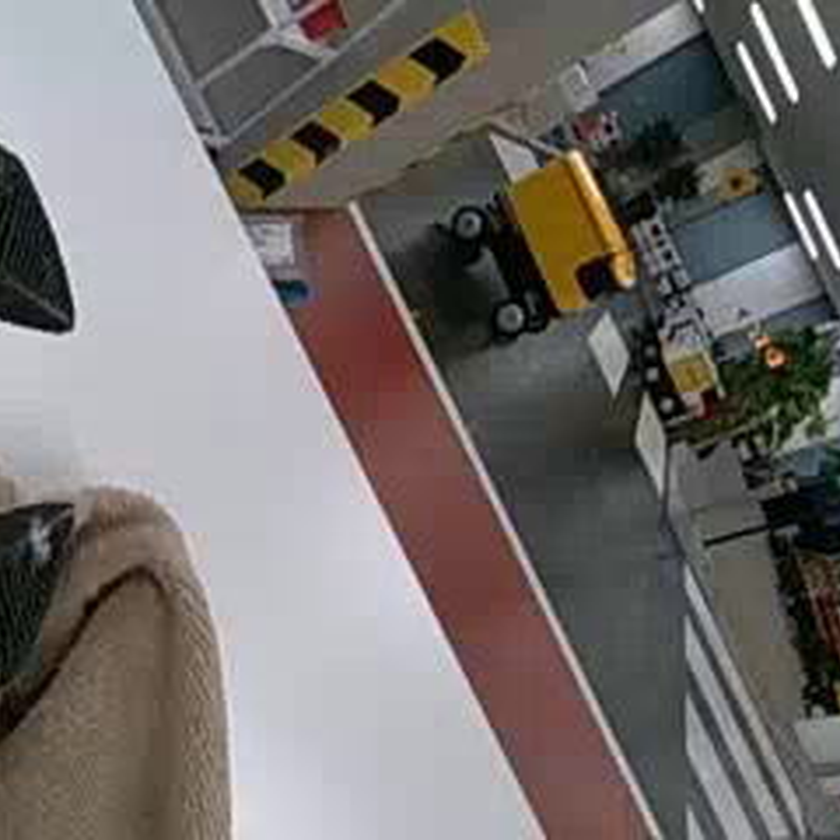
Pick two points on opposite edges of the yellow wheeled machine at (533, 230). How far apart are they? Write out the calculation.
Actual span: about 68.9 cm
Endpoints: (511, 186), (572, 308)
Apparent span = sqrt((572 - 511)^2 + (308 - 186)^2) = 136 px
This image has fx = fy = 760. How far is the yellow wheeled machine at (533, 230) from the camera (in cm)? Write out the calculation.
Depth = focal length * actual span / apparent span = 760 * 68.9 / 136 = 385.0 cm
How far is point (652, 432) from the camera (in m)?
7.460
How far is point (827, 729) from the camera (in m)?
6.549
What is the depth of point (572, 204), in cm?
369.6
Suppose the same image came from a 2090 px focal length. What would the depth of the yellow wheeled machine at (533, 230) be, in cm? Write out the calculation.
Depth = focal length * actual span / apparent span = 2090 * 68.9 / 136 = 1058.8 cm
